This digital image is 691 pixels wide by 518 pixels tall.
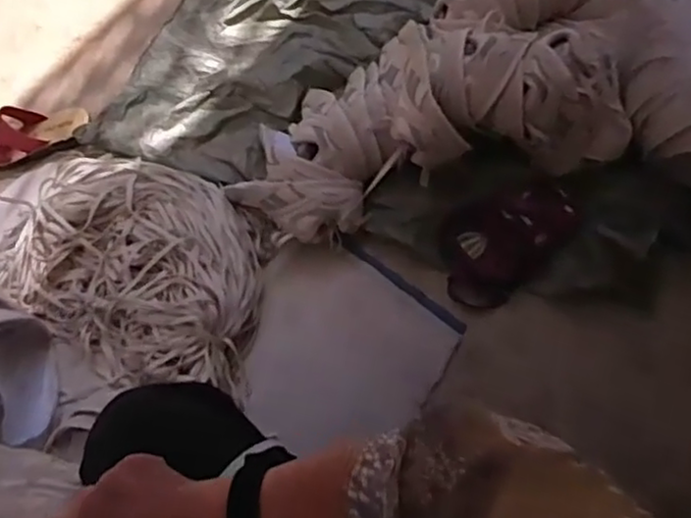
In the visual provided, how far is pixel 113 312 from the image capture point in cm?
99.9

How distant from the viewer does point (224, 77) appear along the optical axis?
1215mm

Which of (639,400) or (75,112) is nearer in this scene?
(639,400)

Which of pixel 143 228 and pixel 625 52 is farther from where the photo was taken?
pixel 625 52

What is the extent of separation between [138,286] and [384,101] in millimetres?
455

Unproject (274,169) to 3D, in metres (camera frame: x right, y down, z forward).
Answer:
(-0.107, -0.135, 1.015)

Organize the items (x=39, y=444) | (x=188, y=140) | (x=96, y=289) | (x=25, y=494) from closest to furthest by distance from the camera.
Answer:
1. (x=25, y=494)
2. (x=39, y=444)
3. (x=96, y=289)
4. (x=188, y=140)

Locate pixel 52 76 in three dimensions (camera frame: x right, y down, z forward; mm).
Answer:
(-550, -344, 1256)

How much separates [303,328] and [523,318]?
0.34 m

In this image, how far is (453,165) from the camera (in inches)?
43.30

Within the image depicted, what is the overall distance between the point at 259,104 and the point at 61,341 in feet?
1.67

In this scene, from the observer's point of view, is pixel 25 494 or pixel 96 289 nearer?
pixel 25 494

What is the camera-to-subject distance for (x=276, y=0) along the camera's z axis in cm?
127.7

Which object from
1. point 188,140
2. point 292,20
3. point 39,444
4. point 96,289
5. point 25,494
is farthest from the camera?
point 292,20

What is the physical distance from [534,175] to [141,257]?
2.050ft

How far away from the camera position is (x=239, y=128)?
1.18m

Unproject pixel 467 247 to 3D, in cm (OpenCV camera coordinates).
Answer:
(18.7, -1.7, 105.0)

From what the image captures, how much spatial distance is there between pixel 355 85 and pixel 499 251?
35.2 cm

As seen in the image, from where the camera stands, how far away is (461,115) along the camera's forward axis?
0.97 metres

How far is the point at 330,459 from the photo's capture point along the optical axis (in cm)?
40.3

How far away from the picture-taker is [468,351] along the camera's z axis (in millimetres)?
1017

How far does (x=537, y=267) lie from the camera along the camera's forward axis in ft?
3.35

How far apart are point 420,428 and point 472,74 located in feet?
2.30
